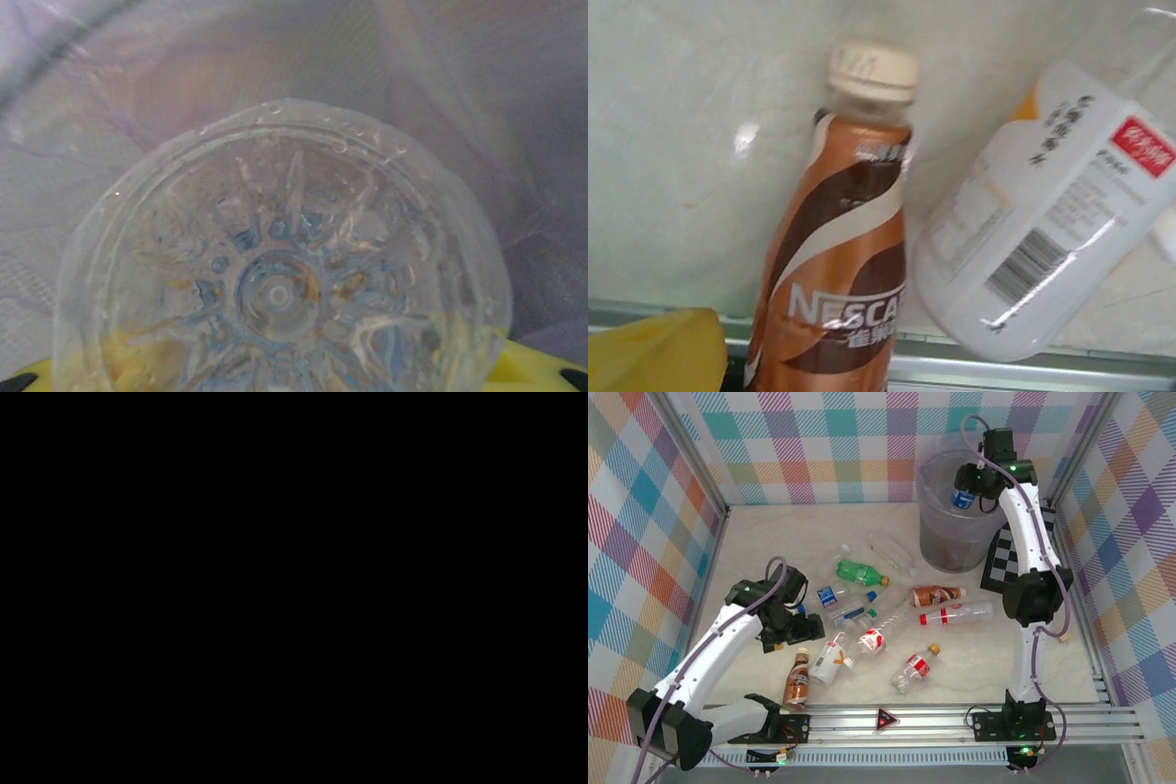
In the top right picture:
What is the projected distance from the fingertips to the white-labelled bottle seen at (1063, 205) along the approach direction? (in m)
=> 0.072 metres
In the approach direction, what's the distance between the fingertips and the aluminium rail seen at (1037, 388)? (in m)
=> 0.122 metres
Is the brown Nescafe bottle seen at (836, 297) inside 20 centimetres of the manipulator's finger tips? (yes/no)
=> yes
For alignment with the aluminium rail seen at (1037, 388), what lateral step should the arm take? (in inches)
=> 1.8 inches right
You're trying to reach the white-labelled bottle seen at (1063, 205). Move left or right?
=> right
